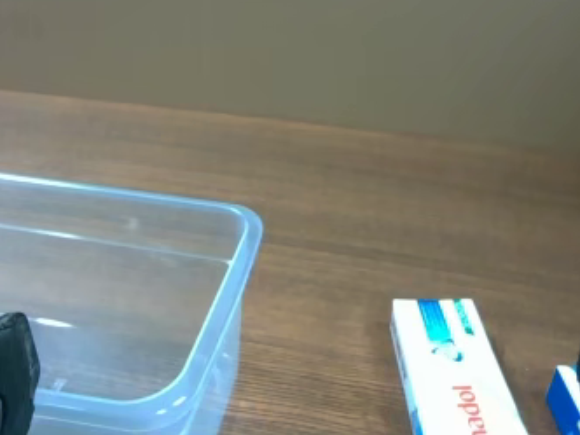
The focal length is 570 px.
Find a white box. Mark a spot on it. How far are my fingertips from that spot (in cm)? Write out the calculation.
Where the fingertips would meet: pixel (322, 344), depth ≈ 9.5 cm
White box: pixel (462, 407), depth ≈ 28.5 cm
Ahead = object depth − fingertip depth = 28.5 − 9.5 = 19.0 cm
Right of the fingertips ≈ 7.0 cm
Down from the fingertips ≈ 10.3 cm
Distance = √(ahead² + right² + down²) = √(19.0² + 7.0² + 10.3²) = 22.7 cm
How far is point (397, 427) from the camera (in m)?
0.30
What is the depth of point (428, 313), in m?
0.35
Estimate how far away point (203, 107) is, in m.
0.65
